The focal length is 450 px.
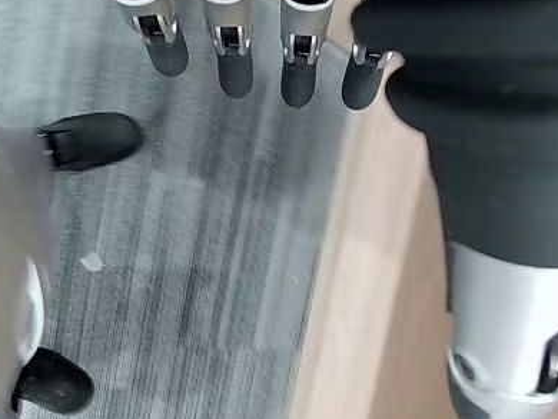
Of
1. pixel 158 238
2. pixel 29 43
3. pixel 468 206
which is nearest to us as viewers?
pixel 468 206

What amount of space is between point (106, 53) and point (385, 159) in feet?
1.296

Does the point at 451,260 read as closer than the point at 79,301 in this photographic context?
Yes

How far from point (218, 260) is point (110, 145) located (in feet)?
0.714

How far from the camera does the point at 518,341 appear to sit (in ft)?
0.205

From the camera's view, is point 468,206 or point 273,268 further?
point 273,268

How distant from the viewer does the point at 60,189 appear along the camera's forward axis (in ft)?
1.851

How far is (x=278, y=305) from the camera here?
69.0cm

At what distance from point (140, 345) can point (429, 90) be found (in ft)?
2.116

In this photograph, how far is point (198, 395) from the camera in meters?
0.668

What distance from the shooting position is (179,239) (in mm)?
623

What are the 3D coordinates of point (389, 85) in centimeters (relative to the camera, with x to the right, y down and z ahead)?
(1.5, -1.7, 6.2)

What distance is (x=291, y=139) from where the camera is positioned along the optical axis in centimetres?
65.4

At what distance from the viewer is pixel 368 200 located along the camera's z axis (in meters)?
0.640

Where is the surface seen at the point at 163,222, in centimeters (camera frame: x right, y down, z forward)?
(-16.0, 1.8, 61.3)

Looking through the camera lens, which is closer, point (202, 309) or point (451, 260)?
point (451, 260)

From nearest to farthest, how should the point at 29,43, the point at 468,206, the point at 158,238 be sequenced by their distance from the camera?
the point at 468,206, the point at 29,43, the point at 158,238

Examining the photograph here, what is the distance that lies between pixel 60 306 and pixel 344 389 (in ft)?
1.385

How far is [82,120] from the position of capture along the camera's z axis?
1.806 ft

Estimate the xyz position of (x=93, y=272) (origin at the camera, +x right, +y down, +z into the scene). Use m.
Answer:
(-0.249, 0.084, 0.593)

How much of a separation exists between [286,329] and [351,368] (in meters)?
0.111

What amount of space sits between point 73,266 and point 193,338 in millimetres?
197

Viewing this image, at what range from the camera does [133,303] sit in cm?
61.7
